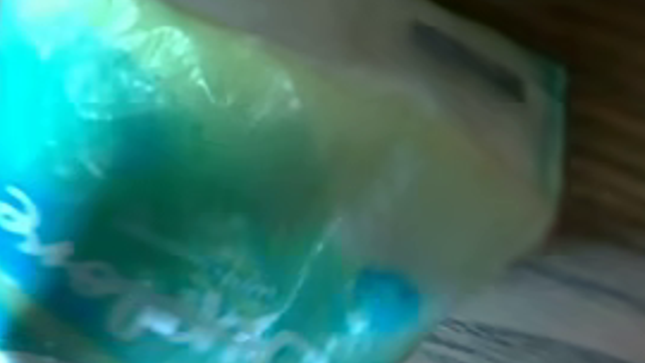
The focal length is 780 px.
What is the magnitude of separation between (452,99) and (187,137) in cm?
2.2

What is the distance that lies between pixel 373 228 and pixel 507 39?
30mm

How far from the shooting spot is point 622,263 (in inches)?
3.79

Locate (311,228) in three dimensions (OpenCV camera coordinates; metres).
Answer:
(-0.001, 0.004, 0.065)

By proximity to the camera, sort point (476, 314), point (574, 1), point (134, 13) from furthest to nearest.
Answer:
1. point (476, 314)
2. point (574, 1)
3. point (134, 13)

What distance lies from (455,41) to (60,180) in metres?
0.04

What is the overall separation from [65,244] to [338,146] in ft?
0.09

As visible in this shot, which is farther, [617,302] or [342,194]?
[617,302]

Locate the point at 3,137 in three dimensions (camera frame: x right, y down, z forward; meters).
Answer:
(-0.028, -0.004, 0.064)

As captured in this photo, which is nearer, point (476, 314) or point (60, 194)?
point (60, 194)

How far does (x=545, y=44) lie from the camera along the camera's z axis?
0.273 ft

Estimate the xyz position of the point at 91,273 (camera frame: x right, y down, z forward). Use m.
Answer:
(-0.021, 0.008, 0.068)

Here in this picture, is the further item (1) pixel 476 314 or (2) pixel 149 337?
(1) pixel 476 314

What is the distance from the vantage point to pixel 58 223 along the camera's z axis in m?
0.07

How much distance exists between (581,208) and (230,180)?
0.156 ft

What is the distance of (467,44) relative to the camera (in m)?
0.08

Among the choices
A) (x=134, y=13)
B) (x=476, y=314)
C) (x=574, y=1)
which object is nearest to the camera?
(x=134, y=13)

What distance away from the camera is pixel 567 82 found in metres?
0.09

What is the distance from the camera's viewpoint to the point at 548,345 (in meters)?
0.11

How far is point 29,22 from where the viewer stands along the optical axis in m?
0.06

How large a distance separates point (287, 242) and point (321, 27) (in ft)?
0.06

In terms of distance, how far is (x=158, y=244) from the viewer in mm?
66

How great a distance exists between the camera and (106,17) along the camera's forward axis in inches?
2.28
